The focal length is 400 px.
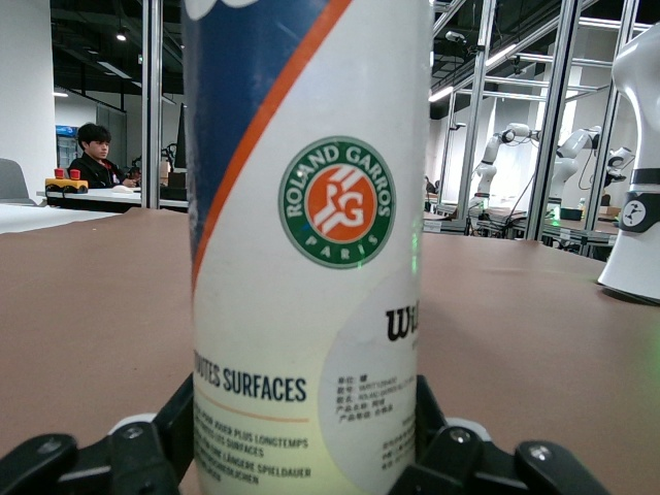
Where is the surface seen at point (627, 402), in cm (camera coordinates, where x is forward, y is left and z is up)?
(26.9, -20.0, -10.2)

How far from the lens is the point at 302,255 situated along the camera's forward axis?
3.85 inches

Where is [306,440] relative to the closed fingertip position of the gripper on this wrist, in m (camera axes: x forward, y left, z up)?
(-0.061, -0.003, 0.013)

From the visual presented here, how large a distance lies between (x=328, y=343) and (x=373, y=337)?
1.3cm

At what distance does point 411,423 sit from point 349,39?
4.32 inches

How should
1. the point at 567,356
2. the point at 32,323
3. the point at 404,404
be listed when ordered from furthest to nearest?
the point at 567,356 > the point at 32,323 > the point at 404,404

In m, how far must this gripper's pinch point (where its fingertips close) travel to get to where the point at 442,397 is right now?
0.13

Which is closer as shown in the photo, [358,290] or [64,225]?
[358,290]

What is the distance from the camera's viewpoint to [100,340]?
0.30 metres

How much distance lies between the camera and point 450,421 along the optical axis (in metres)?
0.13

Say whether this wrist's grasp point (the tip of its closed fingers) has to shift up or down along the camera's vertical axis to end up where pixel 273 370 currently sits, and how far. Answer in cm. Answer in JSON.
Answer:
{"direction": "up", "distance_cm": 3.2}

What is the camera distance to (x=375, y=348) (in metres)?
0.11

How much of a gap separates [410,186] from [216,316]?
0.06 m

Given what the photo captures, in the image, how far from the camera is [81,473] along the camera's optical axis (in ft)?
0.33

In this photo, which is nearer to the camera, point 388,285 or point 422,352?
point 388,285

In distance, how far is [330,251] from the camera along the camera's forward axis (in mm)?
98

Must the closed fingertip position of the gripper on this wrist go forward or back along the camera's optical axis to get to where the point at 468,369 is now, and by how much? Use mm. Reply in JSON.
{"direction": "forward", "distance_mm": 137}

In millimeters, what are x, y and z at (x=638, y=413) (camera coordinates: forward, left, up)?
(256, -197, -104)

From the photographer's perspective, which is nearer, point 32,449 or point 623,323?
point 32,449

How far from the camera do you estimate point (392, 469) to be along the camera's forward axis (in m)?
0.11

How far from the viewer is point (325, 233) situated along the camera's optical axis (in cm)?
9.8

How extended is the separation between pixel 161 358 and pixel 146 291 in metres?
0.17

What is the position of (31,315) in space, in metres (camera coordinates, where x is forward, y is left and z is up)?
(0.333, 0.253, -0.053)

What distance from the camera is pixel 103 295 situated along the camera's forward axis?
0.40m

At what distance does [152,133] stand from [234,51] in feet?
3.91

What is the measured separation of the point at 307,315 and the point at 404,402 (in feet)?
0.14

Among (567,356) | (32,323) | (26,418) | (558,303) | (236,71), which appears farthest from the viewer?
(558,303)
